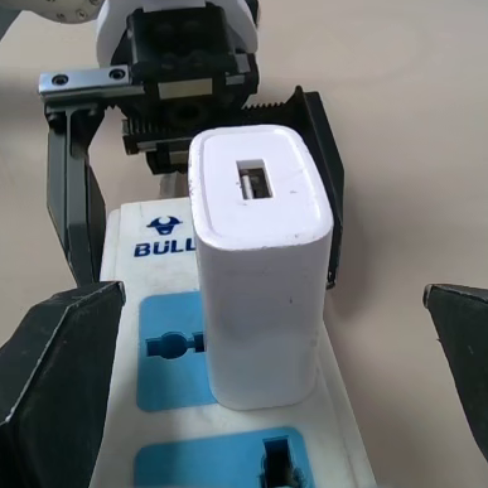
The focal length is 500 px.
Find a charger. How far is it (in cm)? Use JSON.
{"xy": [257, 274], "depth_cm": 8.6}
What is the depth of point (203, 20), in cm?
17.9
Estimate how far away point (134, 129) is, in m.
0.188
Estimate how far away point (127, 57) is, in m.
0.189
